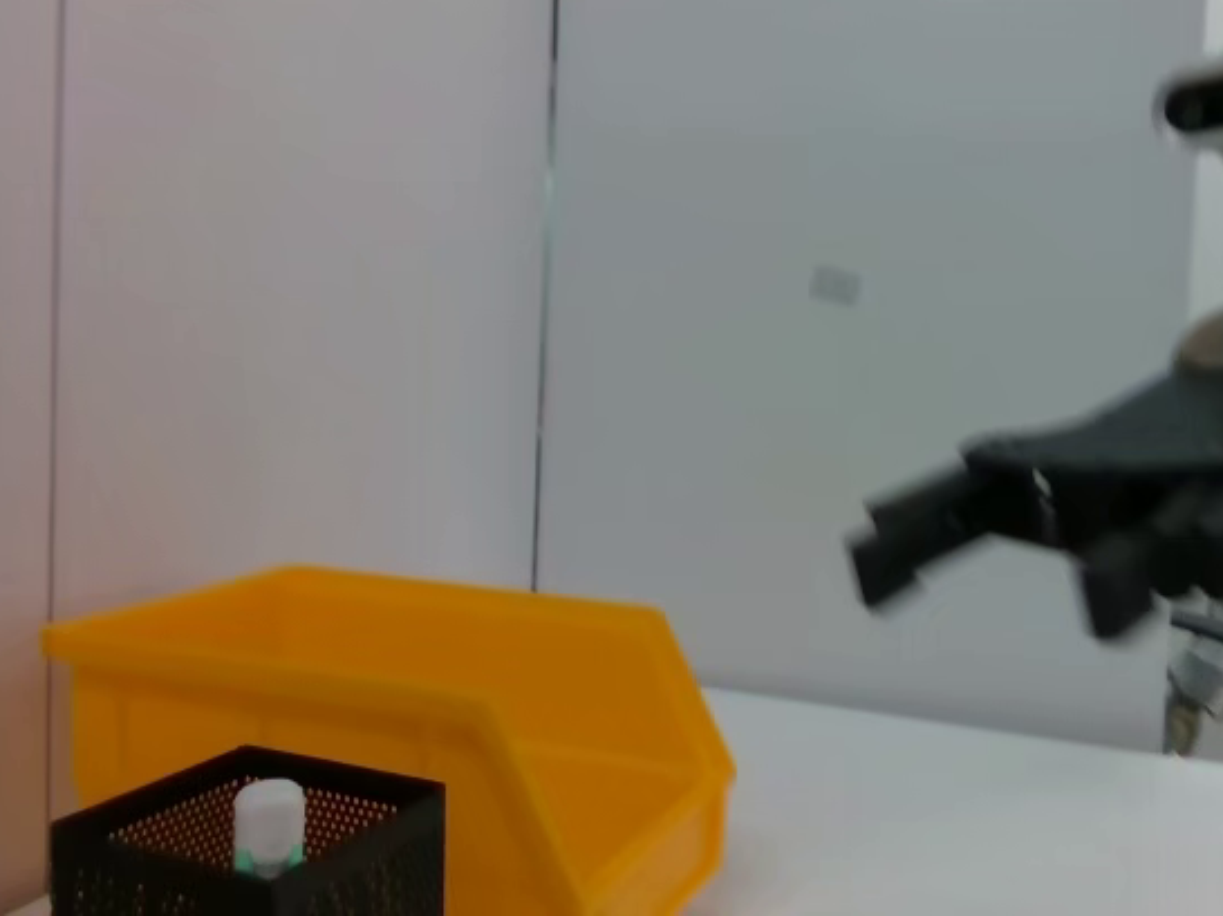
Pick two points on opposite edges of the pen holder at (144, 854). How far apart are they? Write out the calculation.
Actual size ≈ 9.5 cm
Edge pixels: (52, 832), (444, 832)
Apparent size = 444 − 52 = 392 px
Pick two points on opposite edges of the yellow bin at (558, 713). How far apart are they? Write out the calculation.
Actual size ≈ 24.0 cm
Edge pixels: (73, 705), (731, 783)
Apparent size = √((731 − 73)² + (783 − 705)²) = 663 px
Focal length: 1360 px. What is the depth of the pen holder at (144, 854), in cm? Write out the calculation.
Distance from the camera = focal length × actual size ÷ apparent size = 1360 × 9.5 ÷ 392 = 33.0 cm
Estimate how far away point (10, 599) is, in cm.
53.3
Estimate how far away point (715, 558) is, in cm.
87.3
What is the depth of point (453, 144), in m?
0.798
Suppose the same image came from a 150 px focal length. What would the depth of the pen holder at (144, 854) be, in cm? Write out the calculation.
Distance from the camera = focal length × actual size ÷ apparent size = 150 × 9.5 ÷ 392 = 3.6 cm
